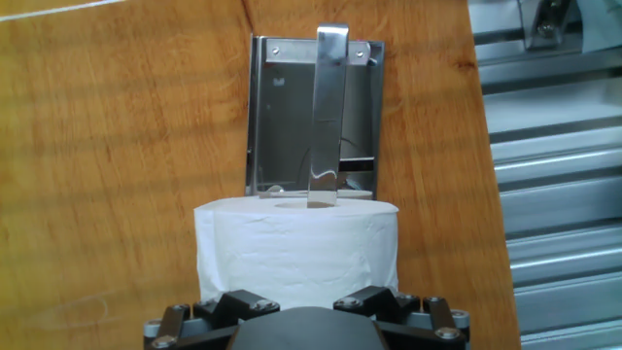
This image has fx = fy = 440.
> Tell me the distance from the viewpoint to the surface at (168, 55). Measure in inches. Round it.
13
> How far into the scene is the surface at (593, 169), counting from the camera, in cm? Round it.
35
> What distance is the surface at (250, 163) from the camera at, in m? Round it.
0.34
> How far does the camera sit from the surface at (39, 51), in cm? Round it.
33
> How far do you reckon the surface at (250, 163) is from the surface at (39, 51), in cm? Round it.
18
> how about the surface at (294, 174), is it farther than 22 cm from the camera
Yep
